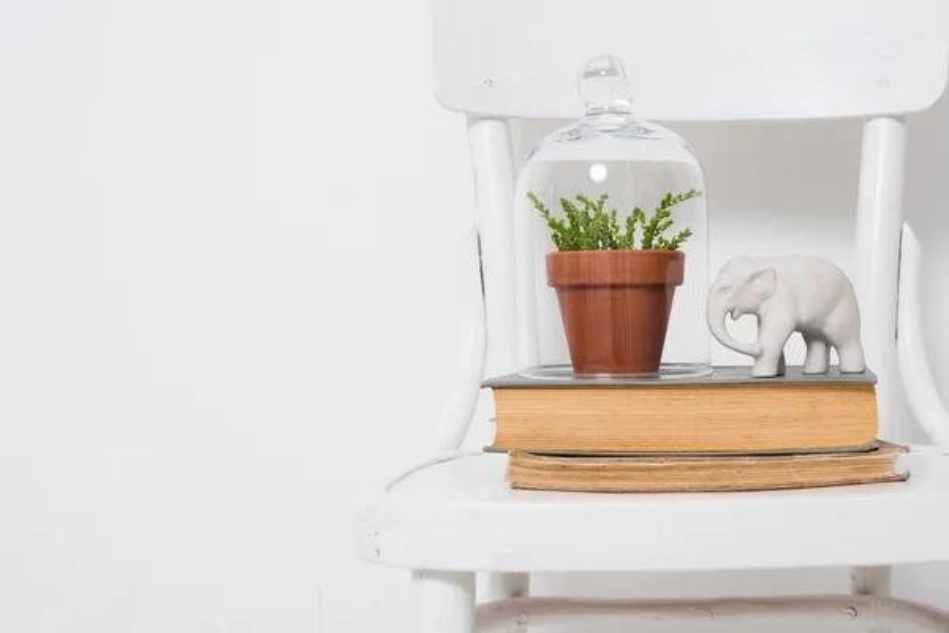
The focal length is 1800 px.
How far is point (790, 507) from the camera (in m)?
0.978
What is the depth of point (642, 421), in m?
1.031
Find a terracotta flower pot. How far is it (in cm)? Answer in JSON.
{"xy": [616, 306], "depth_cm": 111.6}
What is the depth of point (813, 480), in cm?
102.1
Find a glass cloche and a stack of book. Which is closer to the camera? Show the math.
Glass cloche: at (611, 246), depth ≈ 115.0 cm
Stack of book: at (693, 434), depth ≈ 103.0 cm
Compare the depths: 103.0 < 115.0
Answer: stack of book
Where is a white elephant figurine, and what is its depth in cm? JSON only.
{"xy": [788, 312], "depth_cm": 109.3}
